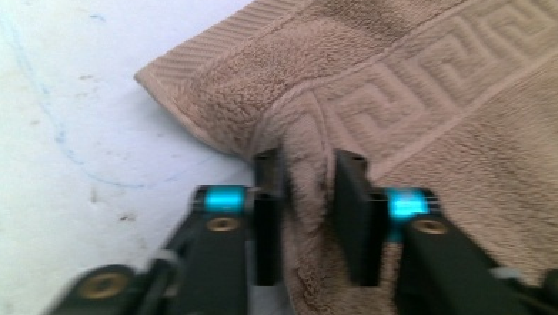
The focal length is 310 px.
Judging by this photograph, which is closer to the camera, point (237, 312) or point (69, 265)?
point (237, 312)

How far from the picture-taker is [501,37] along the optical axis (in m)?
0.152

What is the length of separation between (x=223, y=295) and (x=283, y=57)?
0.318 ft

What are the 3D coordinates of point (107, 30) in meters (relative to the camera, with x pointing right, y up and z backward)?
(-0.078, 0.058, -0.141)

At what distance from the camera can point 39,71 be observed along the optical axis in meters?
0.130

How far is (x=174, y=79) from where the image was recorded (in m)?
0.110

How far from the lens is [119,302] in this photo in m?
0.052

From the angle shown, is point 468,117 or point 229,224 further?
point 468,117

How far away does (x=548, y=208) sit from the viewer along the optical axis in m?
0.098

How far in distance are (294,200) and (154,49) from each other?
0.316ft

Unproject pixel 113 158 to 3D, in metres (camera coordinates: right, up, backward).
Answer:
(-0.062, -0.001, -0.115)

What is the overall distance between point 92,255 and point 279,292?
0.209 ft

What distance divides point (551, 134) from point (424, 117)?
4.9 cm

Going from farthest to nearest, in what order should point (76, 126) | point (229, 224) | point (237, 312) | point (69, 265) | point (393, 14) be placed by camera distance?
point (393, 14)
point (76, 126)
point (69, 265)
point (229, 224)
point (237, 312)

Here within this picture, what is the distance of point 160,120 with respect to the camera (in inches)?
4.59

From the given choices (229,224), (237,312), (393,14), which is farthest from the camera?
(393,14)

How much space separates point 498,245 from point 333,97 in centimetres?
7.2

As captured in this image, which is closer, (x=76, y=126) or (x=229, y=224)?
(x=229, y=224)

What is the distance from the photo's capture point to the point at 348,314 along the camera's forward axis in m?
0.083

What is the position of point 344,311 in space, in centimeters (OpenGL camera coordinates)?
(1.8, -4.2, -8.3)

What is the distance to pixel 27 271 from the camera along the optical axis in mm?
97

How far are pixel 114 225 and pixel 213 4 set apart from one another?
0.111 metres

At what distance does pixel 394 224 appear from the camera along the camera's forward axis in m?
0.075
